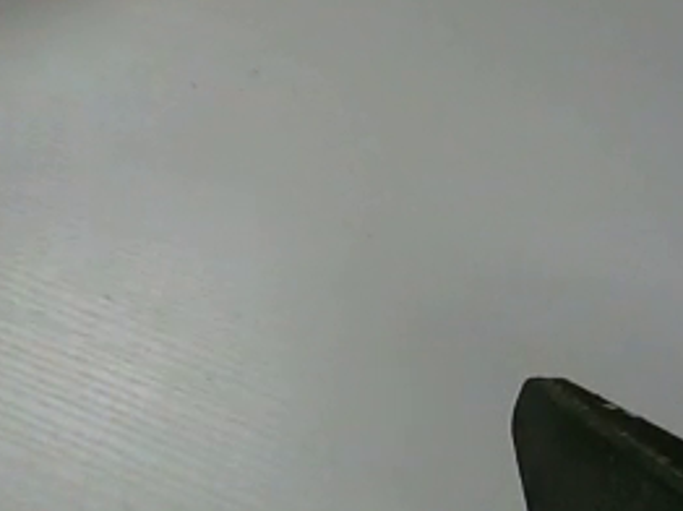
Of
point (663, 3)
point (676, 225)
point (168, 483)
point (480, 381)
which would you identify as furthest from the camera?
point (663, 3)

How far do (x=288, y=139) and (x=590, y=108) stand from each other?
11.9 centimetres

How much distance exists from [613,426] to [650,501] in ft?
0.052

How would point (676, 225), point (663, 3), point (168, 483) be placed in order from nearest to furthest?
point (168, 483) < point (676, 225) < point (663, 3)

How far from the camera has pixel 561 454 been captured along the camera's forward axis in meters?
0.133

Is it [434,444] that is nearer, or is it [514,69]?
[434,444]

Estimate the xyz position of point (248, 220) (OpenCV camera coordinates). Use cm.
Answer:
(-3.6, -1.3, 39.0)

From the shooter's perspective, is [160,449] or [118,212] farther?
[118,212]

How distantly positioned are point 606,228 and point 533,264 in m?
0.032

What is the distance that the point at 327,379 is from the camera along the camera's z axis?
0.368 meters

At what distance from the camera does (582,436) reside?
4.96 inches

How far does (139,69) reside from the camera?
0.413 meters

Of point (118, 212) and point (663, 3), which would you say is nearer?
point (118, 212)

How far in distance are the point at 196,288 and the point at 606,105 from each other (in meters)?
0.177

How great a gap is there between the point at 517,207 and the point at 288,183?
87 mm

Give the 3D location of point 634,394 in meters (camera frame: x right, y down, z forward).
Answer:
(0.101, 0.049, 0.375)

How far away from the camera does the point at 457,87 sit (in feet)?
1.374

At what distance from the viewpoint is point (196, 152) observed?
400mm

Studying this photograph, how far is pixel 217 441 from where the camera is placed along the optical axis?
357 mm

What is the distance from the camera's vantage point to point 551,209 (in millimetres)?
401

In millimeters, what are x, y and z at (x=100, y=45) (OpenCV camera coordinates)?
(-100, -87, 416)

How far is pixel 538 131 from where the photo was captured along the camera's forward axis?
0.414m

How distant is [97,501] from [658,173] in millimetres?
242
